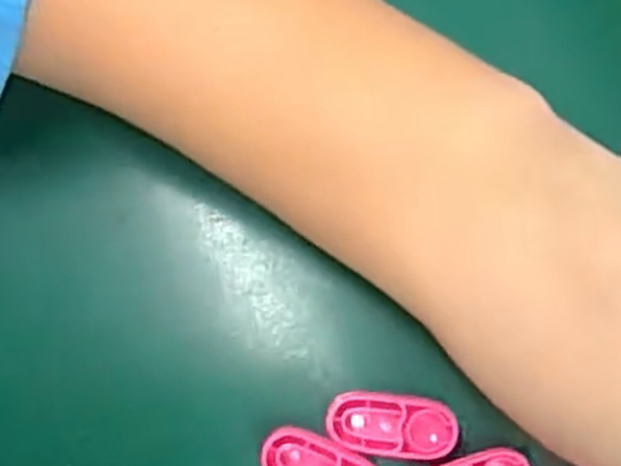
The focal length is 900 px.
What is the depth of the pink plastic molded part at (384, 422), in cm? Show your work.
Endpoints: (325, 420), (460, 434)
Physical size ≈ 3.6 cm
Size in the image = √((460 - 325)² + (434 - 420)²) = 136 px
Depth = focal length · physical size / size in the image = 900 · 3.6 / 136 = 23.8 cm
